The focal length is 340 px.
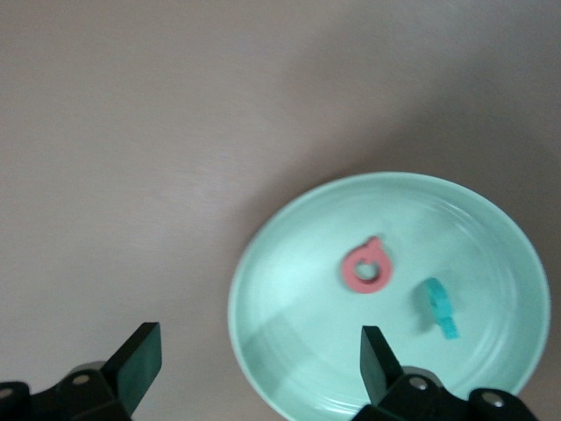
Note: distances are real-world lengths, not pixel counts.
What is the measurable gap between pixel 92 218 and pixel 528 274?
29.2 cm

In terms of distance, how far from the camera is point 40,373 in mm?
283

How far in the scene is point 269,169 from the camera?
0.743ft

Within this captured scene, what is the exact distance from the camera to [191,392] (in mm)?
275

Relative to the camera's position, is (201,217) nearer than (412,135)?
No

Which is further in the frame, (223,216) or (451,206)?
(223,216)

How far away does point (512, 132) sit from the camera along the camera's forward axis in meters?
0.209

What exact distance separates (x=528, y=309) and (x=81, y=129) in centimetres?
31.4

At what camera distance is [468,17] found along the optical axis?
19.6 centimetres

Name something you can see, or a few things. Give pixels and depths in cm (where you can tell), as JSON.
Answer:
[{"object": "red-pink ring-shaped letter", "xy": [364, 267]}, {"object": "teal letter", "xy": [439, 308], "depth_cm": 22.1}]

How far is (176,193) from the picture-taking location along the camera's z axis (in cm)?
23.6

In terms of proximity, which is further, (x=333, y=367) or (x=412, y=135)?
(x=333, y=367)

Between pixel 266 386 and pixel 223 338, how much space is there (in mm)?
48

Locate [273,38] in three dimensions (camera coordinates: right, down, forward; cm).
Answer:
(-0.6, -10.8, 20.7)

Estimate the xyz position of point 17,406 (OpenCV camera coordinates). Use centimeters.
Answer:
(-7.4, 5.3, 9.4)

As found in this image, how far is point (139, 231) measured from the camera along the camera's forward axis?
0.245 m

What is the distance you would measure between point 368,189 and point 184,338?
180mm

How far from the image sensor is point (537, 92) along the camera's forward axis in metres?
0.202
